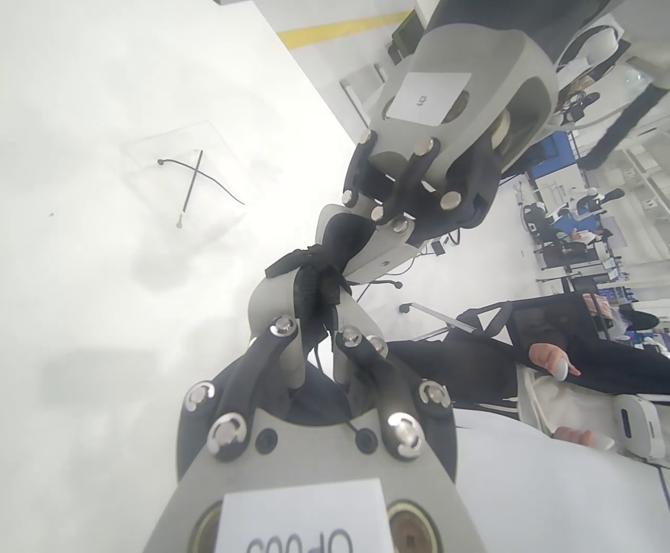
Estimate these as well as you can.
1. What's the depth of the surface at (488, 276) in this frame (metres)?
2.745 metres.
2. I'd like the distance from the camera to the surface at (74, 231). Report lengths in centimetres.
19.5 centimetres.
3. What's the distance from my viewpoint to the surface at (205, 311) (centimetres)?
24.4 centimetres.
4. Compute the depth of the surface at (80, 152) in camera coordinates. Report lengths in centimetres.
20.8 centimetres.
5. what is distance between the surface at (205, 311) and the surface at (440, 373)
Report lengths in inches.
32.4 inches.
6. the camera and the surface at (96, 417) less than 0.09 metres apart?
No.
